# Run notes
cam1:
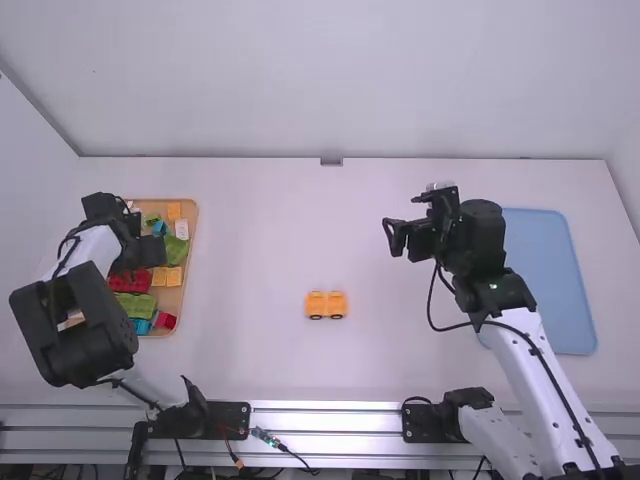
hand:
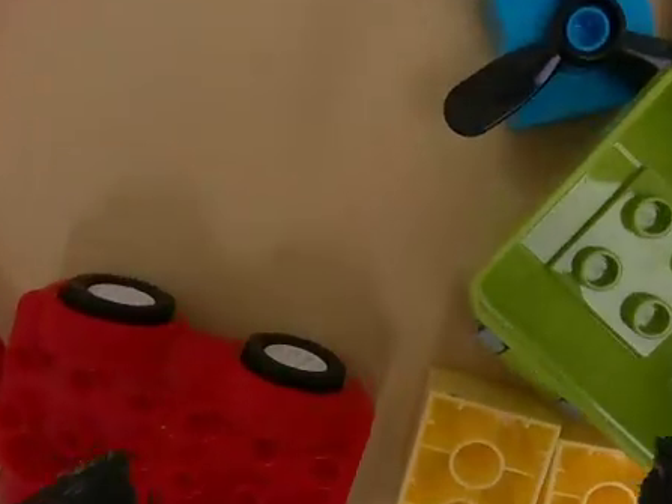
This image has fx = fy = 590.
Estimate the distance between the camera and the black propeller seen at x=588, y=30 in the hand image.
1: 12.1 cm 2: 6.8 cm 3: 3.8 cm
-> 1
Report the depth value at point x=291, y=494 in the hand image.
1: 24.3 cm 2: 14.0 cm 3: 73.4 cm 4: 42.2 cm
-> 2
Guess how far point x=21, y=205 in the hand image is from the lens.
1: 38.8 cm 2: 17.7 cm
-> 2
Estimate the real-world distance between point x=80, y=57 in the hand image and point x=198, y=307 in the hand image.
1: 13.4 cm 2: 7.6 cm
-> 2
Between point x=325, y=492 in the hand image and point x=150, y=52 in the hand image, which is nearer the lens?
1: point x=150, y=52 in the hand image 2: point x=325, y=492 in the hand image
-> 2
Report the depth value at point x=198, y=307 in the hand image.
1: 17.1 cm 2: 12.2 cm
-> 1
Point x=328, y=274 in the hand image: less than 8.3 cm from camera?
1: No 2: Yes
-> 1
